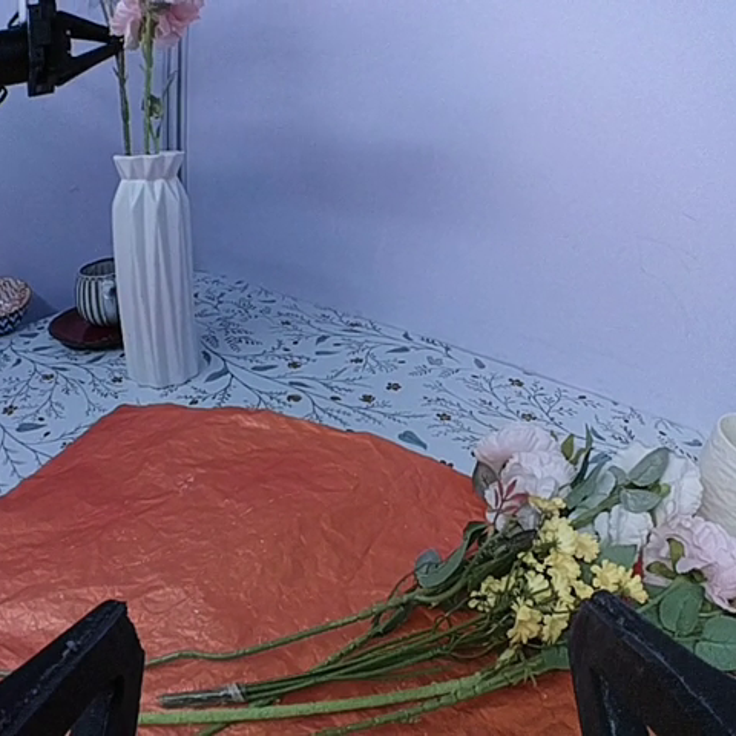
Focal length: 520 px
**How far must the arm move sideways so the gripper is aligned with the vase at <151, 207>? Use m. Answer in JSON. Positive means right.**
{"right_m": -0.184}

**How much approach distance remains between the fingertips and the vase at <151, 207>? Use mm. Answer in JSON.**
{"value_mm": 408}

